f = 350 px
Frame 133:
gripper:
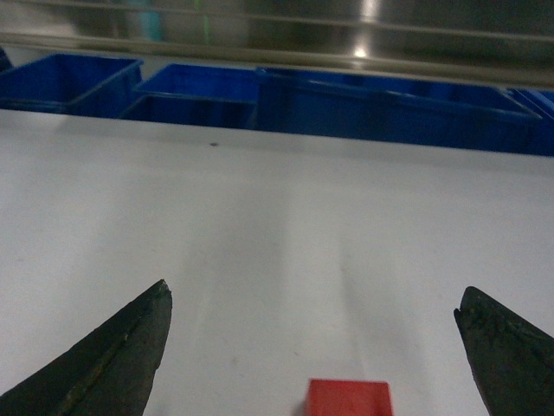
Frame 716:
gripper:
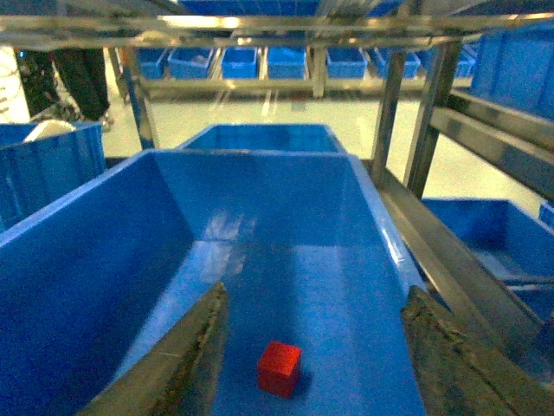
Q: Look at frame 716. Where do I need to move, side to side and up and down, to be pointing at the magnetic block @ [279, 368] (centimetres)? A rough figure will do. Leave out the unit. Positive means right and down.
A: -2, 22
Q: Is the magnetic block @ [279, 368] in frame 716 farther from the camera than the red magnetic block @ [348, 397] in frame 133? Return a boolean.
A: True
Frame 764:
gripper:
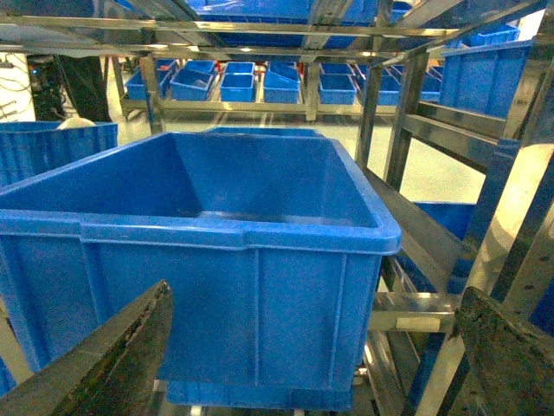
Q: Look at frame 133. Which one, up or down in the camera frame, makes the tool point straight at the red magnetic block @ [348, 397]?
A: down
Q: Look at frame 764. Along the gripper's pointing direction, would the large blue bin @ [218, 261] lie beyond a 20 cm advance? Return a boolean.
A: False
